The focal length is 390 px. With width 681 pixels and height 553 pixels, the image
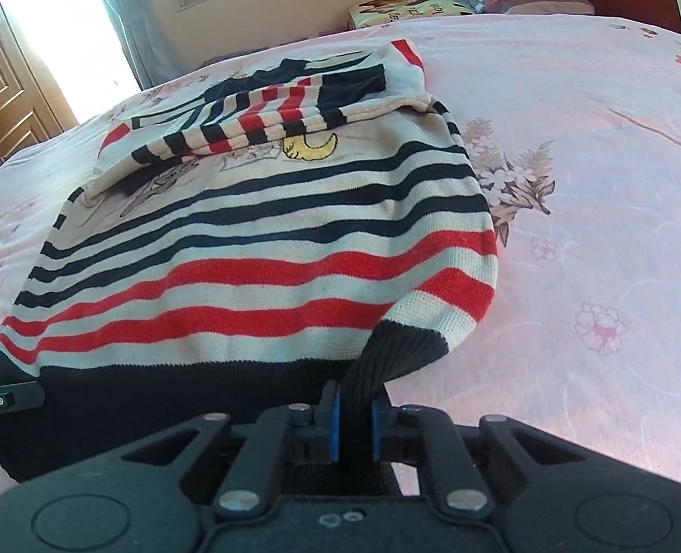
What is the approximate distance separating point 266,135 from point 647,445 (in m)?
0.382

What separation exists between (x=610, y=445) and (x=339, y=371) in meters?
0.138

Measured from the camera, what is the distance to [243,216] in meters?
0.288

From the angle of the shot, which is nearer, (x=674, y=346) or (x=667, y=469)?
(x=667, y=469)

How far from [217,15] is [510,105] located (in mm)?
1998

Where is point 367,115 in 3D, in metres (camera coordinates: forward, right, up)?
(0.331, 0.024, 0.148)

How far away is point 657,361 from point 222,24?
2.242 metres

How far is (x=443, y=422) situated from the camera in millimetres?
89

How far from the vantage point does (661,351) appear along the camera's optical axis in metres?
0.150

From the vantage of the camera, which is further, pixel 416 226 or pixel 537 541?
pixel 416 226

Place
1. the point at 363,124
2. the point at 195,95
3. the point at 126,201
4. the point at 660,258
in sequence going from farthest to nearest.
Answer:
the point at 195,95 > the point at 126,201 > the point at 363,124 > the point at 660,258

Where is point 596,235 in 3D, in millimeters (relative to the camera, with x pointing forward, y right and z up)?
(208, 164, 29)

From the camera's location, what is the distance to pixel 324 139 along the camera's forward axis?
337mm

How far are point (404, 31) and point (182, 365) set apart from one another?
0.599 m

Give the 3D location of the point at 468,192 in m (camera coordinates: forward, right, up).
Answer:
(0.239, 0.083, 0.056)

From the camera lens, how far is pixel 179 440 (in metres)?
0.081

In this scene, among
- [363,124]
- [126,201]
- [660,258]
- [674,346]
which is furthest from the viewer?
[126,201]

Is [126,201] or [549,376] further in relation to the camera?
[126,201]

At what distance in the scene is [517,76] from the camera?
370 millimetres

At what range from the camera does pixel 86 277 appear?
29.7cm

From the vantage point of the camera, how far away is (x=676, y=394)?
0.133 m

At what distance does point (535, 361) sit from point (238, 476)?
0.155 m

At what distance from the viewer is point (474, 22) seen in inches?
21.10
